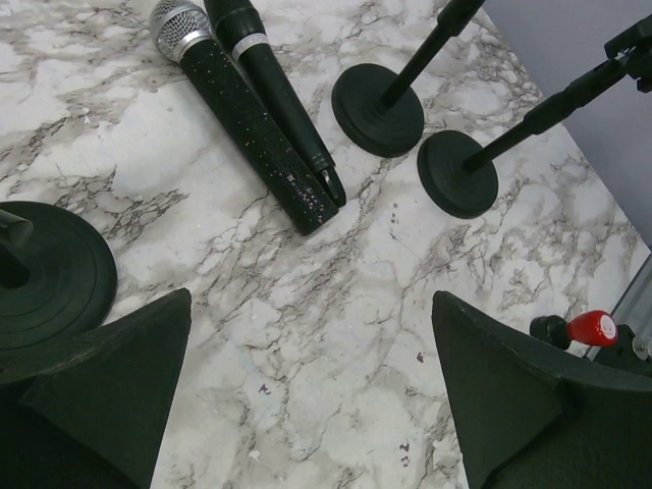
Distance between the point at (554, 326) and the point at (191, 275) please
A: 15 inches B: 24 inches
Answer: A
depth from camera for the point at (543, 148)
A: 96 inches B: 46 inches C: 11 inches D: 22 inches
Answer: D
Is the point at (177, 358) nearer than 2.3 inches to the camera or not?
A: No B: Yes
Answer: A
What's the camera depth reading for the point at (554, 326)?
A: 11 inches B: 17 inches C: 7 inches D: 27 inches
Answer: B
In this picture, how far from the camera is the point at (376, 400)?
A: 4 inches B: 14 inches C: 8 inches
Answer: B
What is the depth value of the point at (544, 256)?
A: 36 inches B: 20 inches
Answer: B
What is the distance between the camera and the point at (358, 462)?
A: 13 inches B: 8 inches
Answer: A
